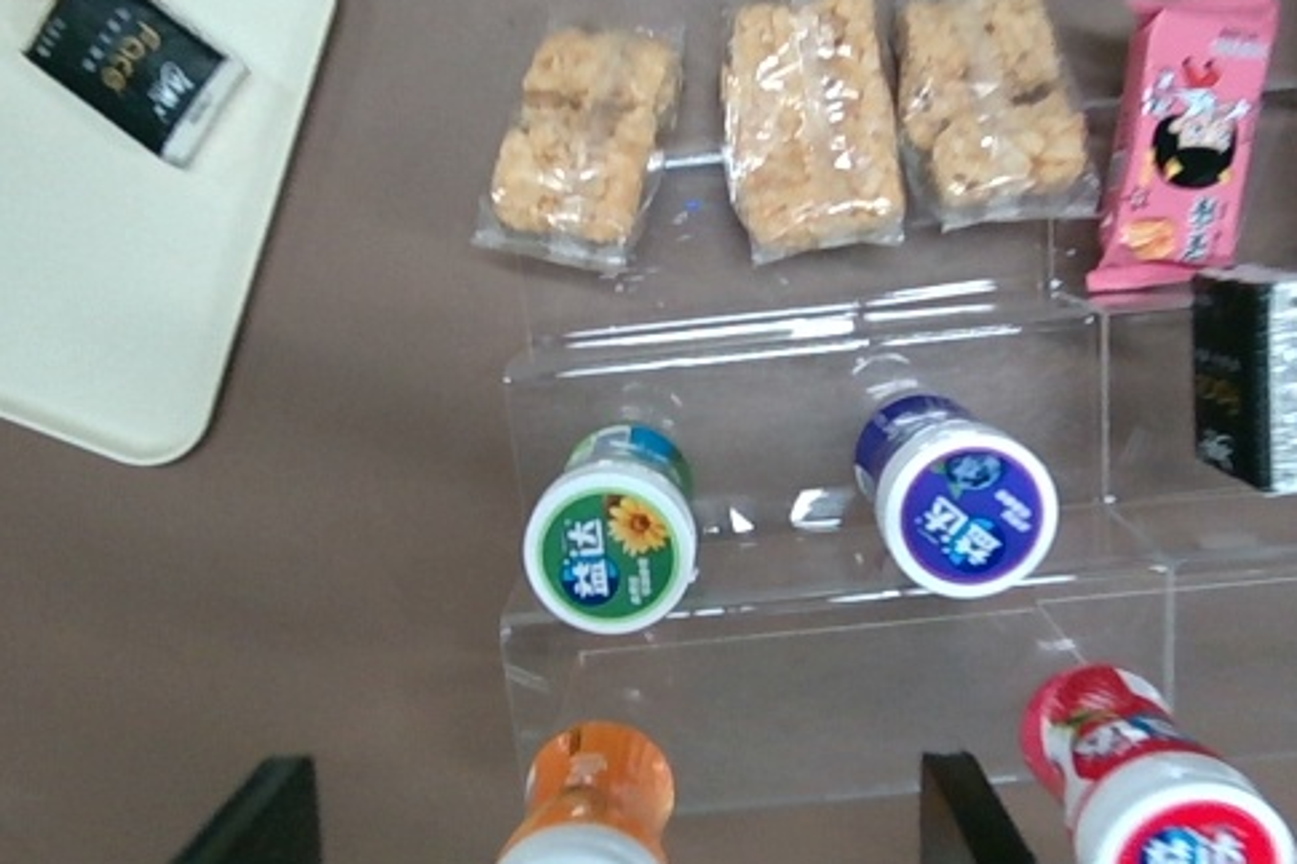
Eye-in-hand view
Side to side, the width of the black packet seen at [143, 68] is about 0.05 metres.
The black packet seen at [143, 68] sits 0.44 metres from the camera.
